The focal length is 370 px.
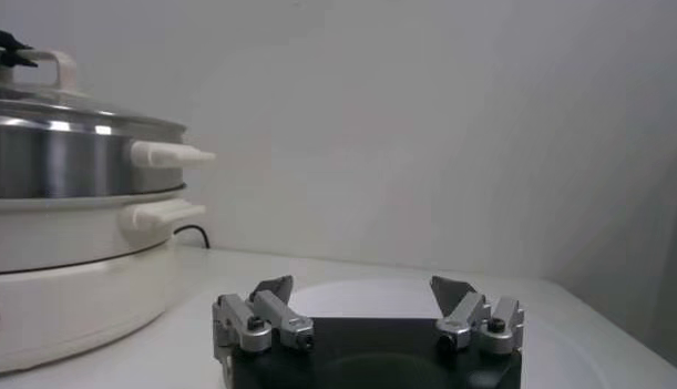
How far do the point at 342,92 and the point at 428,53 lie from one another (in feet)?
0.526

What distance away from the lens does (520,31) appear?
0.606 m

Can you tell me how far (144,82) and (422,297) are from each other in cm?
63.9

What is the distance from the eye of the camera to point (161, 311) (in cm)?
41.0

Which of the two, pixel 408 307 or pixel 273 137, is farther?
pixel 273 137

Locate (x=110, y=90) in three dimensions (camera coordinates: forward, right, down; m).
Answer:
(0.724, -0.445, -0.203)

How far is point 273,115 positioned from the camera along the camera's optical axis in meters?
0.680

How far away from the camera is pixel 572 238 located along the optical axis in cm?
63.8

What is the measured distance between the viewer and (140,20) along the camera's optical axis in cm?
69.8

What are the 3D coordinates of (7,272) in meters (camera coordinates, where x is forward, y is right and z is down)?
(0.290, -0.258, 0.061)

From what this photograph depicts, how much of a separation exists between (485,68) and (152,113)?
620 mm

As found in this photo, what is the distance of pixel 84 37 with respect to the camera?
0.720 metres

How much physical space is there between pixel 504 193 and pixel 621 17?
0.334 m

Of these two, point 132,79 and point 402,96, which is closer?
point 402,96

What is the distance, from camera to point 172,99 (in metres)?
0.707

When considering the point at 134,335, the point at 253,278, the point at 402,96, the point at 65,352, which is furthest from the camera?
the point at 402,96

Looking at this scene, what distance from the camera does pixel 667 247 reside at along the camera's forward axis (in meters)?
0.622

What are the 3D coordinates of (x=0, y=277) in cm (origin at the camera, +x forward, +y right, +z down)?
(28.6, -26.0, 6.4)

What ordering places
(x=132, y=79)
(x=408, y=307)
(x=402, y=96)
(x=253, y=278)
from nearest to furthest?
(x=408, y=307) → (x=253, y=278) → (x=402, y=96) → (x=132, y=79)

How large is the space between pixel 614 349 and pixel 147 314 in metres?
0.510

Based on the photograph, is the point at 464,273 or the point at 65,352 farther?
the point at 464,273

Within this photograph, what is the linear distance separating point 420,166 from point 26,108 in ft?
1.754

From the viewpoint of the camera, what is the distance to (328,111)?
0.664 metres
